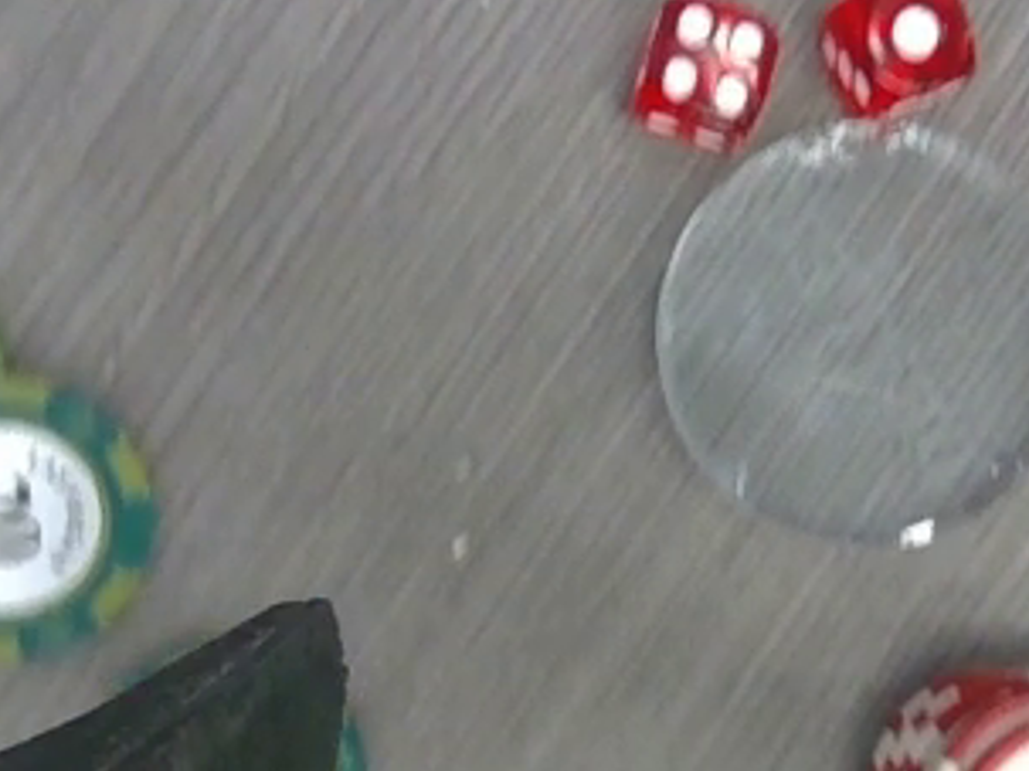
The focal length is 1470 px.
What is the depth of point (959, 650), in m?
0.23
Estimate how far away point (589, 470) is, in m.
0.22
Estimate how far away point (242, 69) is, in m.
0.21
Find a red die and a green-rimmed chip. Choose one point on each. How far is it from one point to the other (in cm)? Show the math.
Red die: pixel (711, 49), depth ≈ 20.5 cm
Green-rimmed chip: pixel (1, 500), depth ≈ 20.4 cm
Difference in the image plane ≈ 11.8 cm
Depth difference = 20.5 − 20.4 = 0.1 cm
Distance = √(difference in the image plane² + depth difference²) = √(11.8² + 0.1²) = 11.8 cm
